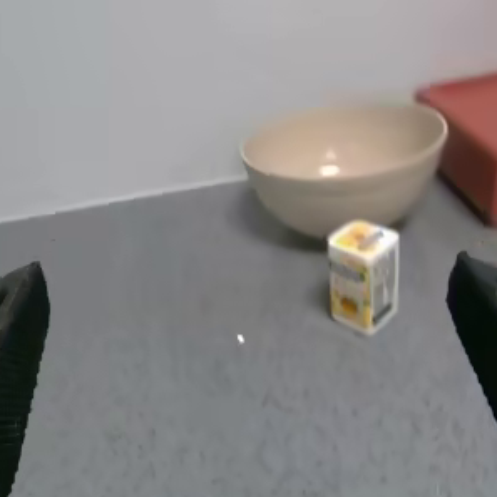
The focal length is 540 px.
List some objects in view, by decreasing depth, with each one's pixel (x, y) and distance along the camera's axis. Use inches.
1. beige bowl: [318, 171], 24.2 in
2. small white yellow box: [363, 255], 15.6 in

